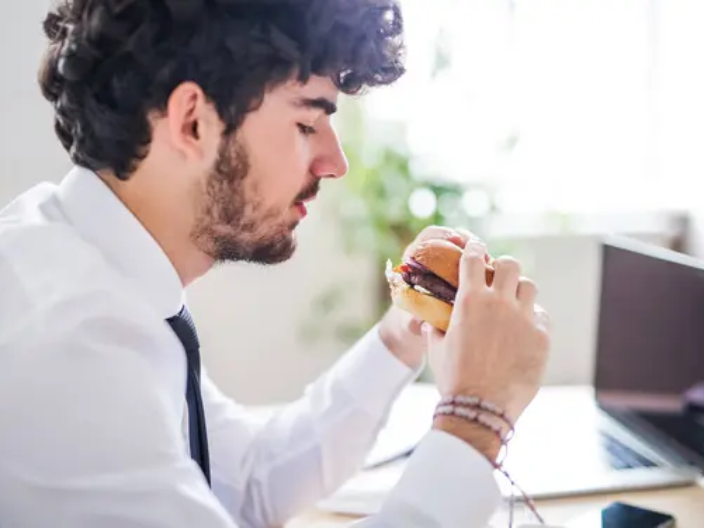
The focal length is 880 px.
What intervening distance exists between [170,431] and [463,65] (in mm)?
2116

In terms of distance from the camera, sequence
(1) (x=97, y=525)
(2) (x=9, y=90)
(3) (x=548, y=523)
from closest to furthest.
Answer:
(1) (x=97, y=525)
(3) (x=548, y=523)
(2) (x=9, y=90)

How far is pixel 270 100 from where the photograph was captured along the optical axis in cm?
98

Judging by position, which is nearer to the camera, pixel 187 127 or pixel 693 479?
pixel 187 127

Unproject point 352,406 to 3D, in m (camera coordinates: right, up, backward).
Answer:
(0.00, -0.20, -1.26)

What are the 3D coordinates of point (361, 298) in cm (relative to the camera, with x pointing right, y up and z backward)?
(3, -10, -264)

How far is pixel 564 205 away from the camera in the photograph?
9.48 feet

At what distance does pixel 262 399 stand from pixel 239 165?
1.75m

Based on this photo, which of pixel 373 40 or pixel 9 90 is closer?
pixel 373 40

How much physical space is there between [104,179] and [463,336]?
45 cm

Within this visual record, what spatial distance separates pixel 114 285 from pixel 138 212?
0.12 metres

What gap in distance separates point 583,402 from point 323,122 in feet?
2.77

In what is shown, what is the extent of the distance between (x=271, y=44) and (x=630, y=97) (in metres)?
2.28

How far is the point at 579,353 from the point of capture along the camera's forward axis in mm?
2891

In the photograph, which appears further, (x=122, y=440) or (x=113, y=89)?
(x=113, y=89)

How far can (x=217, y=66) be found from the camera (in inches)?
36.6

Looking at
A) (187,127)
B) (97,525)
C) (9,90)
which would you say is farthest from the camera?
(9,90)

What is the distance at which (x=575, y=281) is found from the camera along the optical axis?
2847 millimetres

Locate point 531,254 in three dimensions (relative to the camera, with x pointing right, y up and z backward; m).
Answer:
(0.57, 0.03, -2.79)

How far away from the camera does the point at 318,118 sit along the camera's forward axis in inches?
40.6

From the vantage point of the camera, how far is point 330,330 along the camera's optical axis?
2.60m

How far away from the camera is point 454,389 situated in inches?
36.7

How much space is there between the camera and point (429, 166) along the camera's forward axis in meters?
2.55
